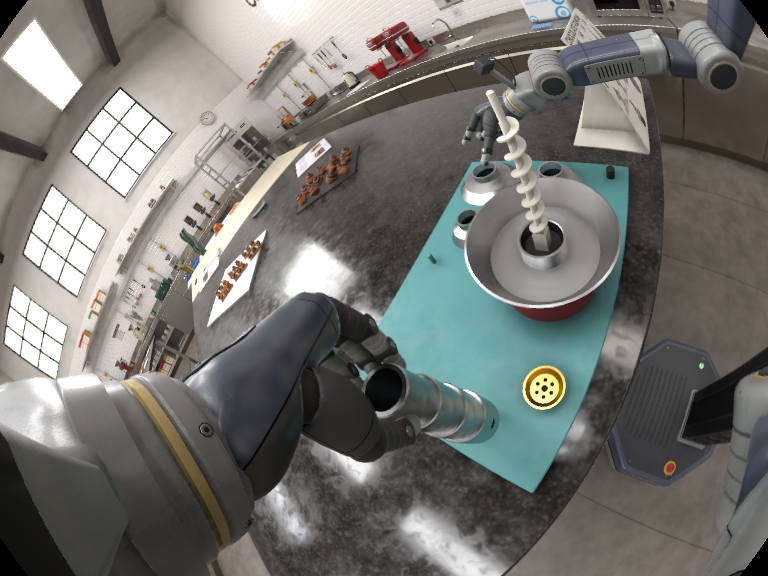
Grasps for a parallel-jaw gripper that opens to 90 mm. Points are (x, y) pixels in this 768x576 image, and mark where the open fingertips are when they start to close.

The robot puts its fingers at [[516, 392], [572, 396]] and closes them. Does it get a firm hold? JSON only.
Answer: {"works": true}

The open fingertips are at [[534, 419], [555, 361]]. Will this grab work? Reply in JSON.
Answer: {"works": true}

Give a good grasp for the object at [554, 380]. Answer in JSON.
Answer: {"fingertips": [[518, 401], [570, 377]]}

